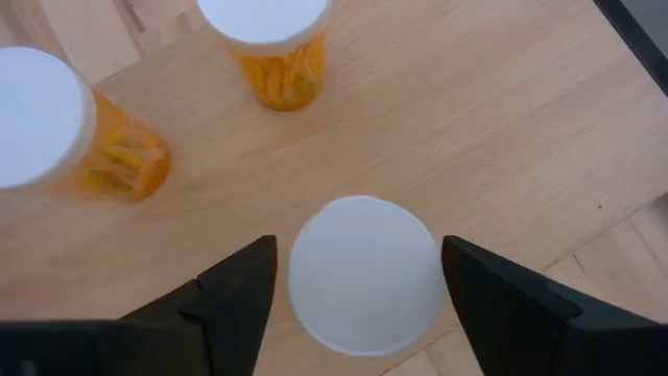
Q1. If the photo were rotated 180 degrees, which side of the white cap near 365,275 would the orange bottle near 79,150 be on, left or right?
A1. Right

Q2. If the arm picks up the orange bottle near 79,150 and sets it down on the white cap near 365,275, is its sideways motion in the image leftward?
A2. No

